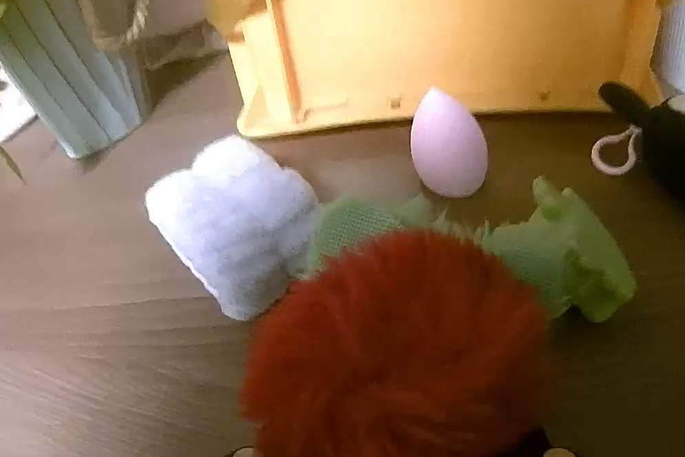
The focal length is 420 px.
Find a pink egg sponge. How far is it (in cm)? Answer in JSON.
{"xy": [449, 153], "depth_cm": 19.2}
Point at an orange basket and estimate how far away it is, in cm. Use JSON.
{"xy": [449, 25], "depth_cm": 20.1}
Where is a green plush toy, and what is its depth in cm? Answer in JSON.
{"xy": [573, 253], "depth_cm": 13.3}
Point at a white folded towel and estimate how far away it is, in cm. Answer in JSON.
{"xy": [231, 225], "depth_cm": 14.3}
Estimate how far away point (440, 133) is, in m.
0.189
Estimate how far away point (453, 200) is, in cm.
20.4
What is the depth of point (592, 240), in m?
0.141
